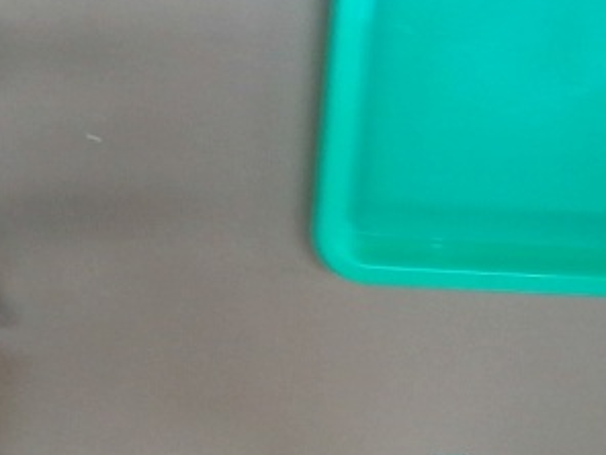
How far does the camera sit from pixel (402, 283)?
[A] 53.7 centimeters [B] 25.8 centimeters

A

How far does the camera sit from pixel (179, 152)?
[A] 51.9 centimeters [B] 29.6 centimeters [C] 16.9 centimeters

A

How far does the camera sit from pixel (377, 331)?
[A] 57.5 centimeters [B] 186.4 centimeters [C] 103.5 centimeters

A

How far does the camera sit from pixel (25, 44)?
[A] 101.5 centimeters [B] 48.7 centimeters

B

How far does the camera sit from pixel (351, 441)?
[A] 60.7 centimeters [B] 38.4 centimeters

A

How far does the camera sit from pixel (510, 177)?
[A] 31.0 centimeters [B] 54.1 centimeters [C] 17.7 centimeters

B

